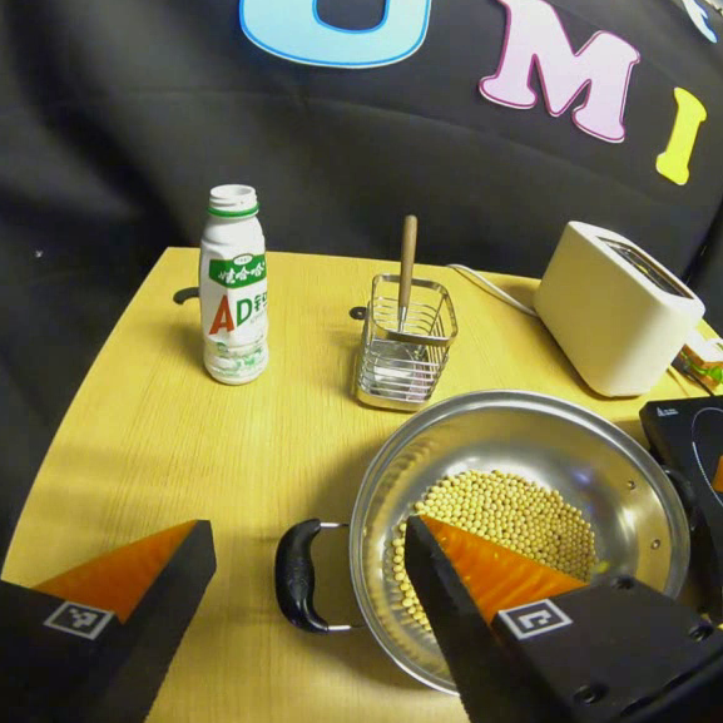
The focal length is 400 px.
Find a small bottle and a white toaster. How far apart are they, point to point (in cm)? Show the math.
Small bottle: pixel (234, 321), depth: about 33.1 cm
White toaster: pixel (618, 308), depth: about 36.2 cm
Difference across the image: about 42.0 cm
Depth difference = 36.2 - 33.1 = 3.1 cm
Straight-line distance = sqrt(difference across the image^2 + depth difference^2) = sqrt(42.0^2 + 3.1^2) = 42.1 cm
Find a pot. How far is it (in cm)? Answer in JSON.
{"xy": [529, 434], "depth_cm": 29.5}
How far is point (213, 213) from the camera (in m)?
0.287
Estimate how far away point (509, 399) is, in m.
0.290
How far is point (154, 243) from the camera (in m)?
0.622
